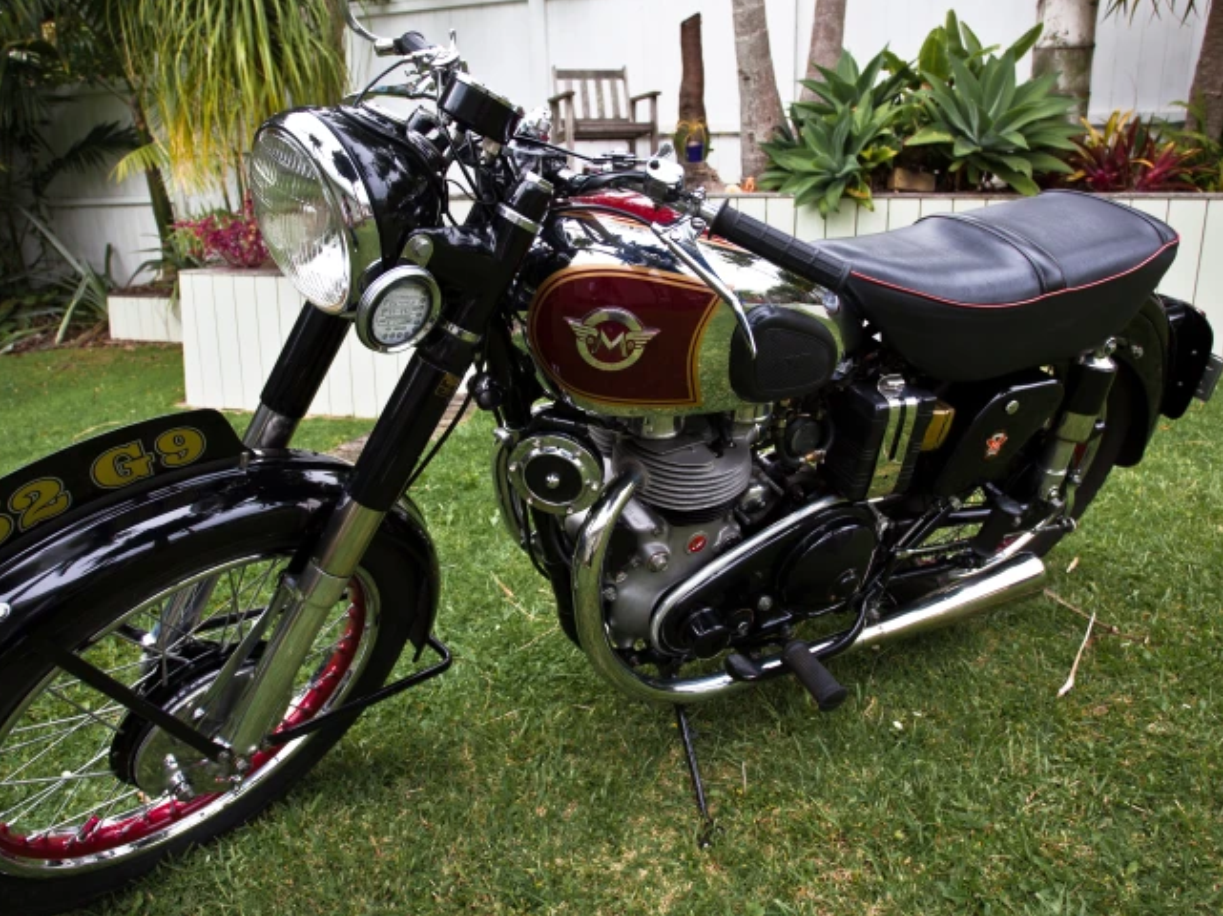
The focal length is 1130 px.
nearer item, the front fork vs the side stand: The front fork
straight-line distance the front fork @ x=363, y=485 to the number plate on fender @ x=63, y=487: 307 millimetres
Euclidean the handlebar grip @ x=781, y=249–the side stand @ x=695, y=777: 658 millimetres
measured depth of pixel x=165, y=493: 1197 millimetres
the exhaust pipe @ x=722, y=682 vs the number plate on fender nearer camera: The number plate on fender
